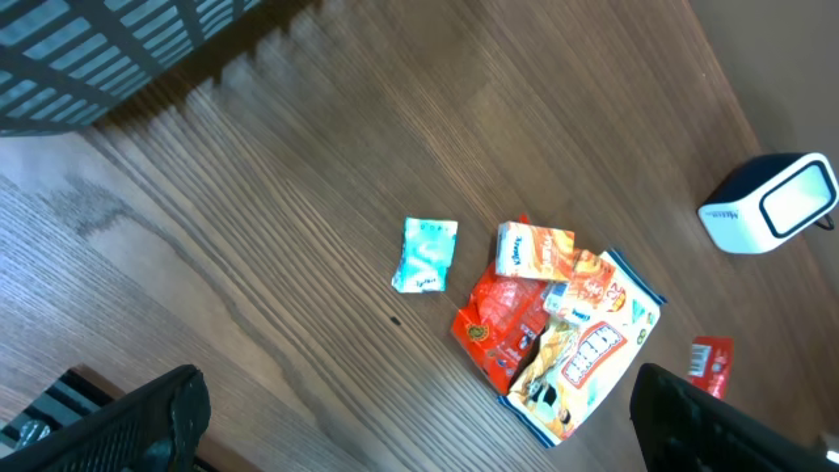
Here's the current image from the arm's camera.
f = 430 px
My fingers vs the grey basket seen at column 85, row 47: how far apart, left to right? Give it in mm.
left by 162 mm
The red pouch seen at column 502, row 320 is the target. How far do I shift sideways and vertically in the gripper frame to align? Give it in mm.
right by 84 mm and down by 194 mm
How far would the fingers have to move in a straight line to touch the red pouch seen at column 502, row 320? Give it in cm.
around 35.2 cm
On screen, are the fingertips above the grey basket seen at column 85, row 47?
no
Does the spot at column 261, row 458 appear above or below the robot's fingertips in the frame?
below
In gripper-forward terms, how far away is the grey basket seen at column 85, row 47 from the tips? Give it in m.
around 0.153 m
